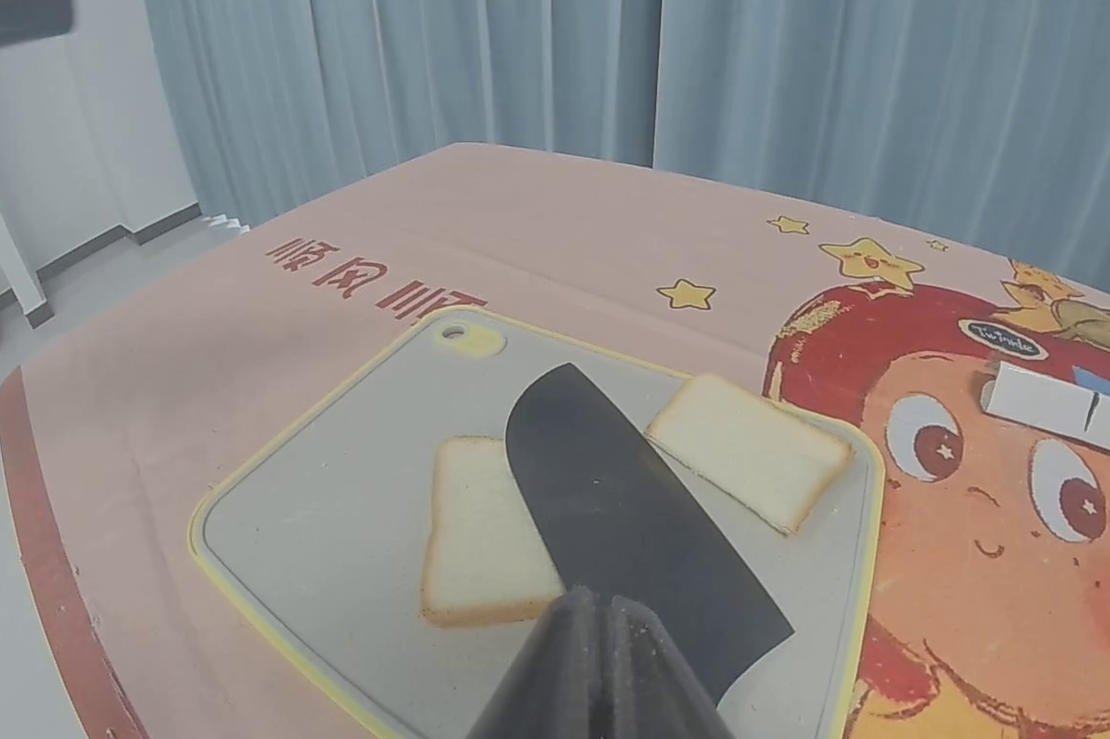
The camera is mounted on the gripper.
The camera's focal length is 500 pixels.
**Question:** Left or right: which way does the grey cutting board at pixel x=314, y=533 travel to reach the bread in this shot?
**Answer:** Right

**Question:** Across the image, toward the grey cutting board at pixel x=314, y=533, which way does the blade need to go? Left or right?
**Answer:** Left

